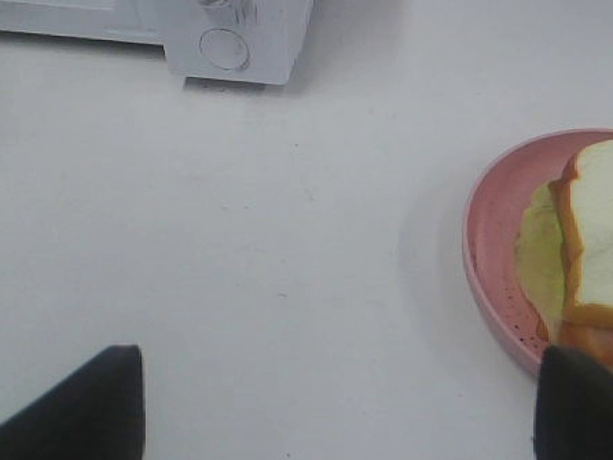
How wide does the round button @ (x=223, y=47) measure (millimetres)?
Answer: Around 36 mm
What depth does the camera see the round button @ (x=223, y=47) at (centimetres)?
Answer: Around 50.1 cm
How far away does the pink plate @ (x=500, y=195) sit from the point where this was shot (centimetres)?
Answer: Around 45.3 cm
